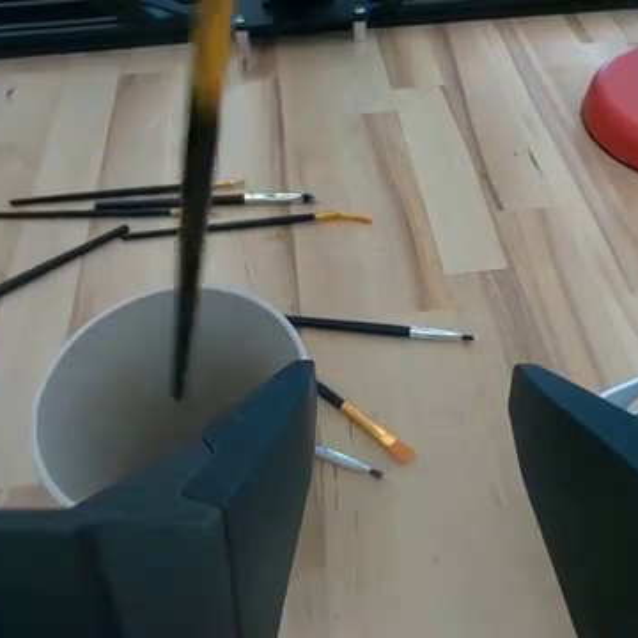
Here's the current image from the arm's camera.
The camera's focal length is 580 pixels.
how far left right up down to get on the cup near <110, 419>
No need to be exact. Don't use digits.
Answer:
One hundred six millimetres to the left; fifty-three millimetres down.
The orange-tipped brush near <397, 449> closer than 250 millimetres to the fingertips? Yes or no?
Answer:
Yes.
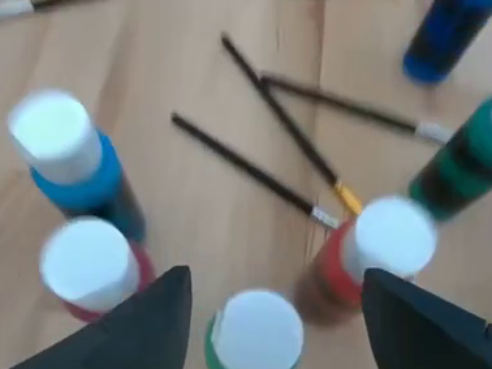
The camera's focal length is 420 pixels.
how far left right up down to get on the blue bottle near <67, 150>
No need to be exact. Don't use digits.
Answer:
Seventy millimetres to the left; thirty-three millimetres up.
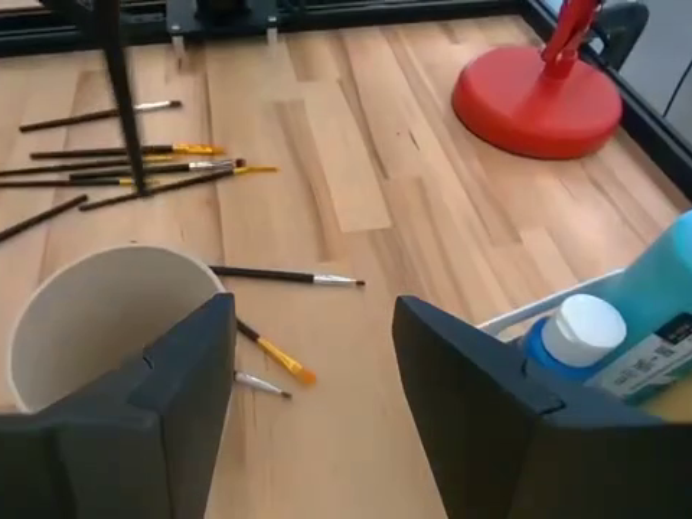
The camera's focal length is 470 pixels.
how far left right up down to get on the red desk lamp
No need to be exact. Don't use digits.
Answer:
Two hundred twenty-one millimetres to the right; forty-three millimetres up.
